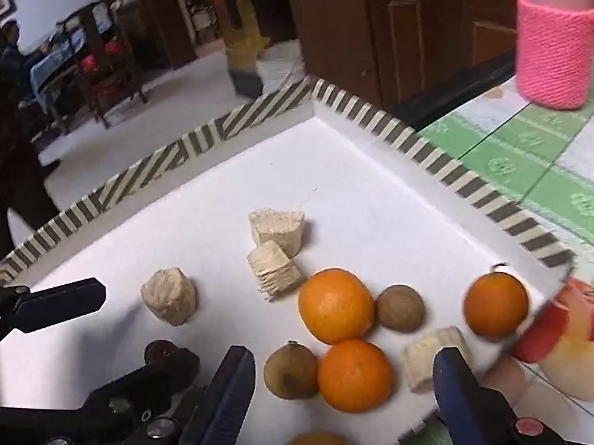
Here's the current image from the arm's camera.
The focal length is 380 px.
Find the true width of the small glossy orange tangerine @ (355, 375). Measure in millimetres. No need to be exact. Roughly 31 millimeters
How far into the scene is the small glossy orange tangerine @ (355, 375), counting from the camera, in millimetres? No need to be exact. Roughly 140 millimeters
